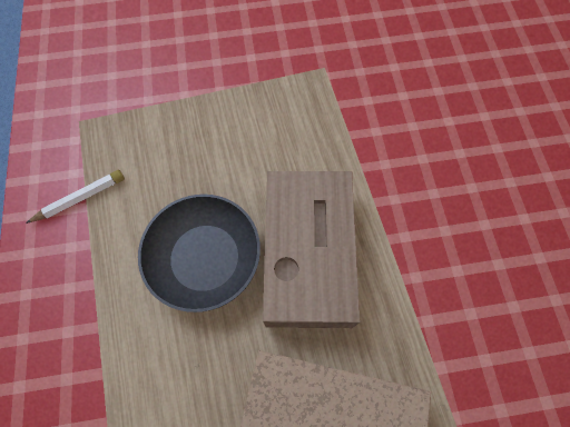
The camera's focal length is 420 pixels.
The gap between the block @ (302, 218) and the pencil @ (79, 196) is 12.9 cm.
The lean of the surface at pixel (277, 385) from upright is 90 degrees.
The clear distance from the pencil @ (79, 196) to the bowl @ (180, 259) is 6.1 cm.
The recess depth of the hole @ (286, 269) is 0.8 cm.
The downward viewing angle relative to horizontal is 69 degrees.
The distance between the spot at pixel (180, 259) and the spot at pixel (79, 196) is 10.7 cm.
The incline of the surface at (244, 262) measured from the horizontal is 38 degrees.
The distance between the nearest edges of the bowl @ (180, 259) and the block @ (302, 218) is 0.4 cm.
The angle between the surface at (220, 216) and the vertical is 49 degrees.
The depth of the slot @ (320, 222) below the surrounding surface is 0.7 cm.
